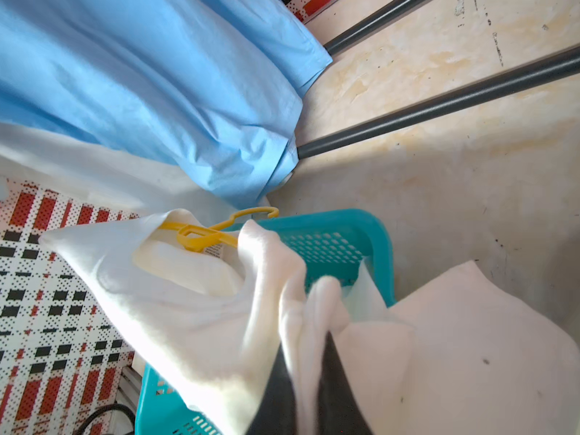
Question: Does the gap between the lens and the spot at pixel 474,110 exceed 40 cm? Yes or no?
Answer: no

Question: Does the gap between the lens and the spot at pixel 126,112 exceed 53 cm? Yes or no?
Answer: no

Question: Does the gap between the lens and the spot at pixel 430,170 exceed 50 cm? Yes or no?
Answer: no

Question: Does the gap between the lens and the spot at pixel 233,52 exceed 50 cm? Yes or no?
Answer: no

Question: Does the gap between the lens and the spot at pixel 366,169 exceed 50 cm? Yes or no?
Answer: no

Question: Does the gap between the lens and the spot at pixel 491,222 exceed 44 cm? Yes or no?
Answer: no

